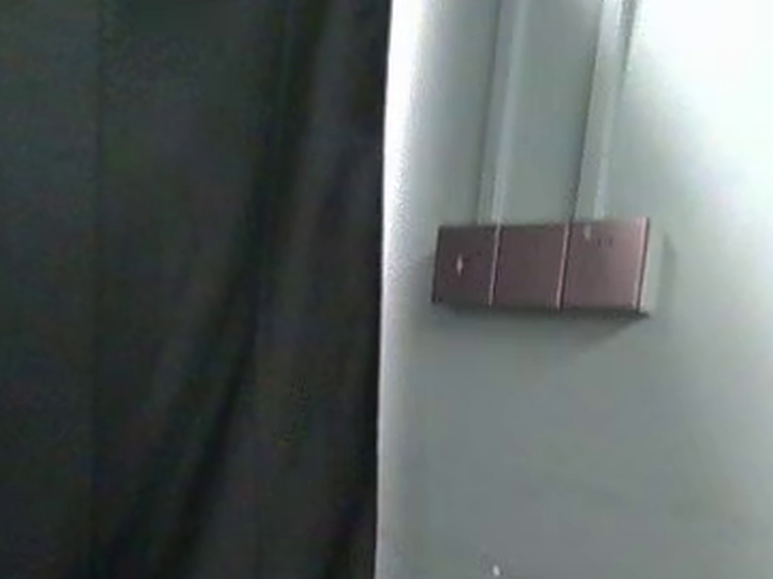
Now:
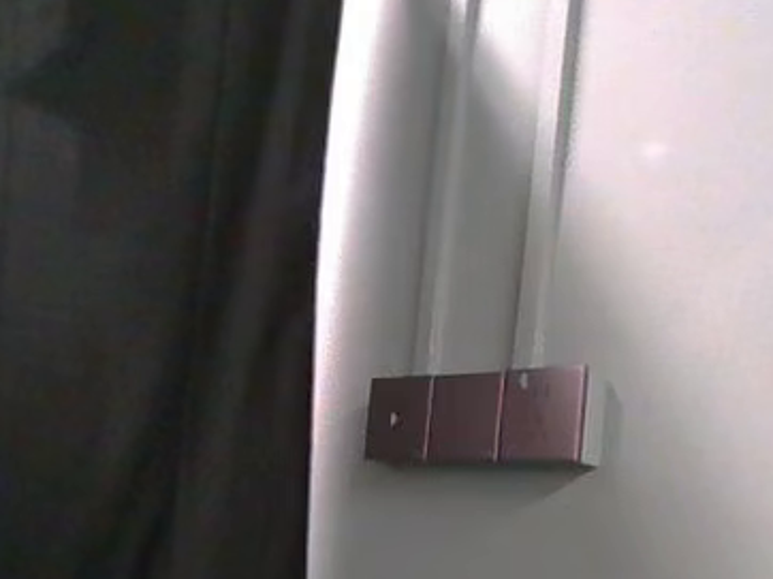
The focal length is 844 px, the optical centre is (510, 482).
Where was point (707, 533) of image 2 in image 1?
[752, 375]
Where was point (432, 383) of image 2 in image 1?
[497, 233]
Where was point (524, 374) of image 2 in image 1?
[587, 227]
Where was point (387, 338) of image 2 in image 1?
[453, 186]
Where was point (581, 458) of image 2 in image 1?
[639, 306]
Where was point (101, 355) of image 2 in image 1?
[193, 199]
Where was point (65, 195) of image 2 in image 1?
[156, 40]
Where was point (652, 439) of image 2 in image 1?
[705, 289]
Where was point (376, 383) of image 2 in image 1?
[443, 231]
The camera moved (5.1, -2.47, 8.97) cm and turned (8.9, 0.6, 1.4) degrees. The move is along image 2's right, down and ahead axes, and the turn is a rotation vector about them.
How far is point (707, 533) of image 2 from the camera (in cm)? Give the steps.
In image 1: (752, 375)
Lens distortion: small
With the camera's turn undone = (752, 375) rotated by (-8.9, -0.6, -1.4) degrees = (739, 501)
Parallax in x = 739 - 707 = 32 px
Pixels from centre = 739 - 510 = 229 px
Depth = (focal length * move right - pixels from centre * move ahead) / parallax = (844 * 5.1 - 229 * 8.97) / 32 = (4304.4 - 2054.13) / 32 = 2250.27 / 32 = 70.3 cm
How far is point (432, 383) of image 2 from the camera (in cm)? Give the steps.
In image 1: (497, 233)
Lens distortion: small
With the camera's turn undone = (497, 233) rotated by (-8.9, -0.6, -1.4) degrees = (484, 371)
Parallax in x = 484 - 432 = 52 px
Pixels from centre = 484 - 510 = -26 px
Depth = (focal length * move right - pixels from centre * move ahead) / parallax = (844 * 5.1 - (-26) * 8.97) / 52 = (4304.4 - (-233.22)) / 52 = 4537.62 / 52 = 87.3 cm
